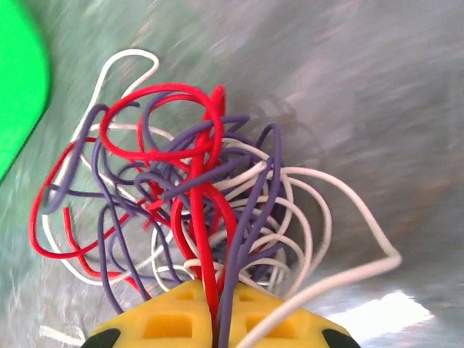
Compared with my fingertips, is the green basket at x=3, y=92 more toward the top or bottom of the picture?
top
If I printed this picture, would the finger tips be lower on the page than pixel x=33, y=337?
no
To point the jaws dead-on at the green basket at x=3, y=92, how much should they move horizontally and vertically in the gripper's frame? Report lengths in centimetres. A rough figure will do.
left: 9, then up: 5
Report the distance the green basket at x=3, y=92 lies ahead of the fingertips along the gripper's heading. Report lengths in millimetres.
57
